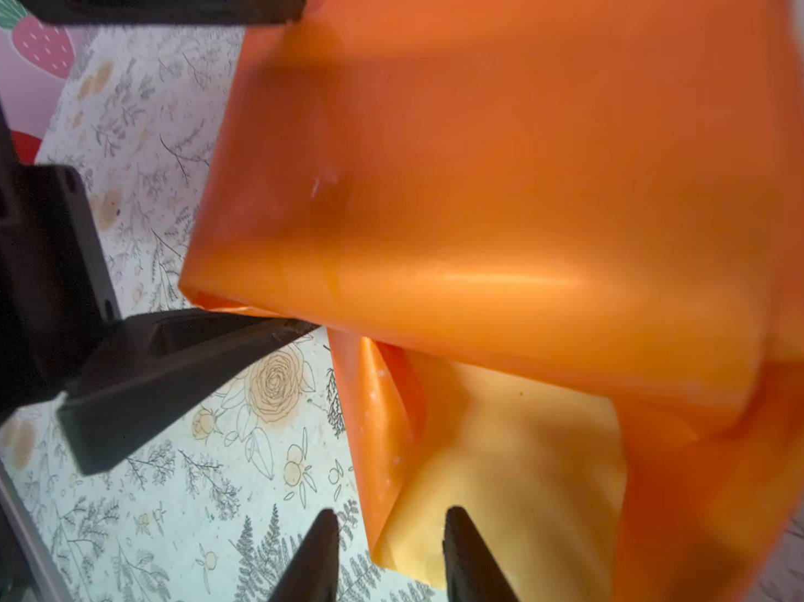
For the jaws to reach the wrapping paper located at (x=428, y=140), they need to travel 0.7 cm to the right, 8.5 cm up and 2.3 cm forward.
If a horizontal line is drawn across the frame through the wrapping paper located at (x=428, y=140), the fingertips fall below it.
